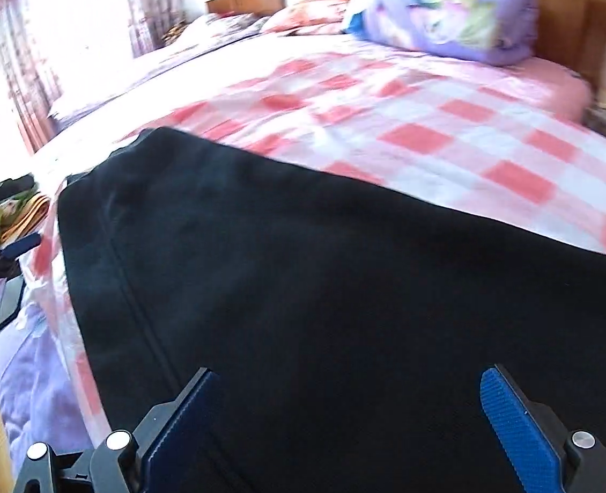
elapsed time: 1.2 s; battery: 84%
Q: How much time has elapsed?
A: 1.2 s
Q: Let me know the depth of the pink-and-white checked sheet located at (x=458, y=124). Answer in a sentence.
A: From the lens, the pink-and-white checked sheet located at (x=458, y=124) is about 0.321 metres away.
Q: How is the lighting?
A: Bright daylight comes from the upper left and washes out that part of the picture.
Q: Checking: how far is the black pants located at (x=377, y=312) from my camera right now? Answer in a sentence.
A: Judging by eye, the black pants located at (x=377, y=312) are 0.160 metres from the camera.
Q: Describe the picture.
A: A gripper is held over a dark piece of fabric lying on a bed with a red-and-white checked cover, with colourful bedding behind.
